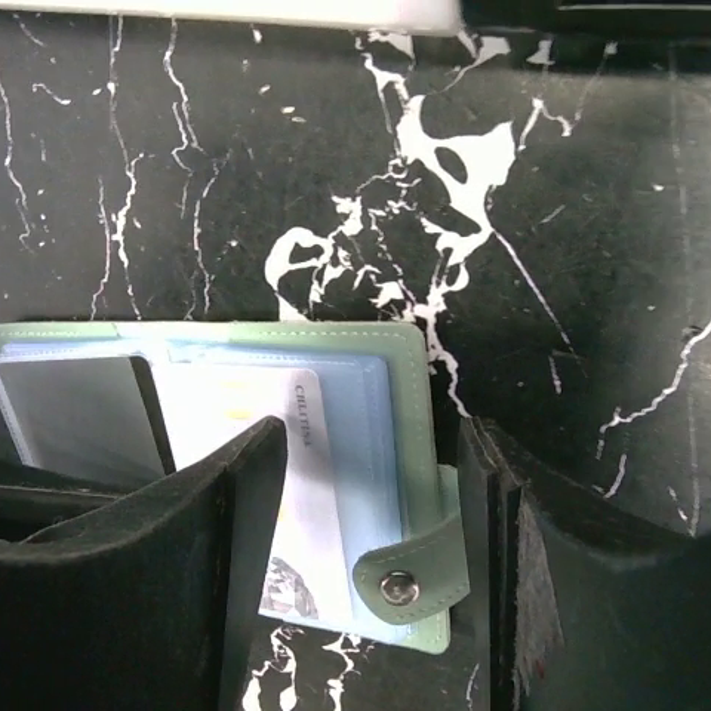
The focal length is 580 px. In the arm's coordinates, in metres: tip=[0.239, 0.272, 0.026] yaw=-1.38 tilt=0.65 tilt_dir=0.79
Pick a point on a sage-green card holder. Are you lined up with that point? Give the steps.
Sage-green card holder: pixel (409, 581)
Where the gripper would land if lowered straight down: (379, 417)
Error right in the picture ≈ 0.017 m
Error up in the picture ≈ -0.033 m
Picture right, in the arm's axes = (cos(yaw), sin(yaw)) = (cos(-1.38), sin(-1.38)) = (0.190, -0.982)
Picture up, in the arm's axes = (-sin(yaw), cos(yaw)) = (0.982, 0.190)
Move = error right · picture right + error up · picture up = 0.017 · (0.190, -0.982) + (-0.033) · (0.982, 0.190) = (-0.029, -0.023) m
New position = tip + move = (0.239, 0.272) + (-0.029, -0.023) = (0.210, 0.249) m
Length of the move = √((-0.029)² + (-0.023)²) = 0.037 m
Lined up (within 0.02 m)? 0.037 ≥ 0.02, so no
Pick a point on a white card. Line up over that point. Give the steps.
White card: pixel (212, 403)
Where the gripper would land if lowered straight down: (379, 417)
Error right in the picture ≈ -0.052 m
Error up in the picture ≈ -0.004 m
Picture right, in the arm's axes = (cos(yaw), sin(yaw)) = (cos(-1.38), sin(-1.38)) = (0.190, -0.982)
Picture up, in the arm's axes = (-sin(yaw), cos(yaw)) = (0.982, 0.190)
Move = error right · picture right + error up · picture up = -0.052 · (0.190, -0.982) + (-0.004) · (0.982, 0.190) = (-0.014, 0.050) m
New position = tip + move = (0.239, 0.272) + (-0.014, 0.050) = (0.225, 0.322) m
Length of the move = √((-0.014)² + 0.050²) = 0.052 m
Lined up already (within 0.02 m)? 0.052 ≥ 0.02, so no
